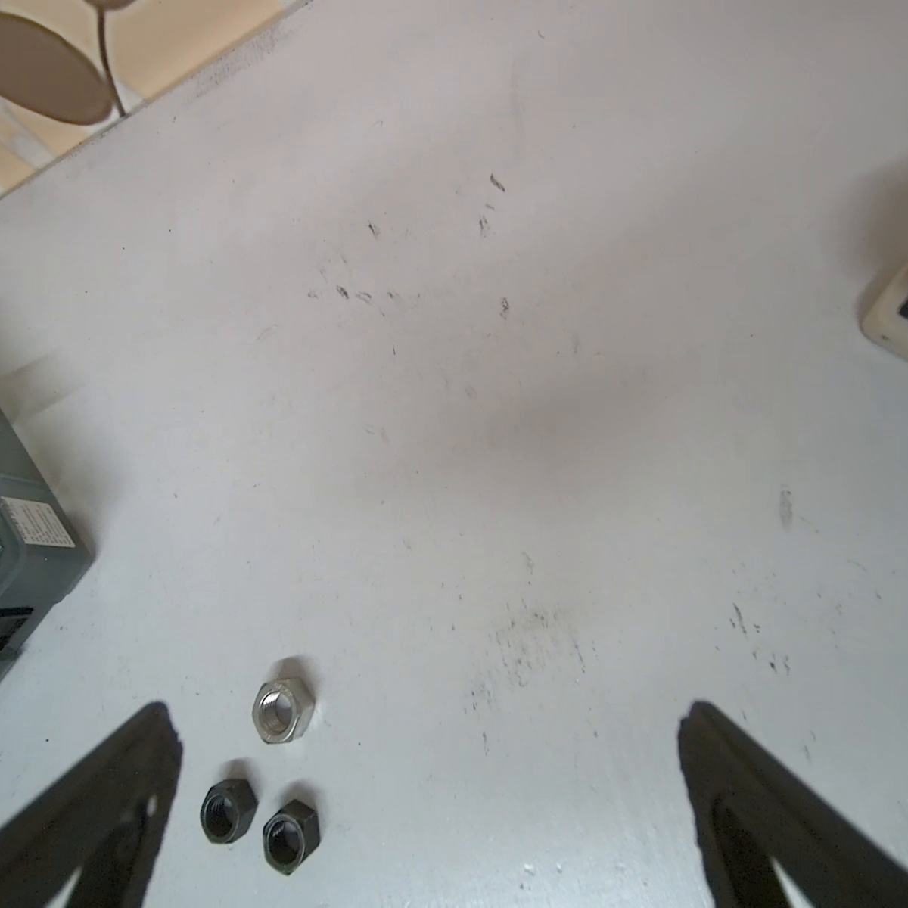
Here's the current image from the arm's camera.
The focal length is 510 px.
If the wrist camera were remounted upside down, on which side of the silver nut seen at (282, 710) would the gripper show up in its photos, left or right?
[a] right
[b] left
b
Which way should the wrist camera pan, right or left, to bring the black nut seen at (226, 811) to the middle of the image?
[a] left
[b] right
a
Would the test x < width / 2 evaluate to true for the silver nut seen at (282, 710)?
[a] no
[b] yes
b
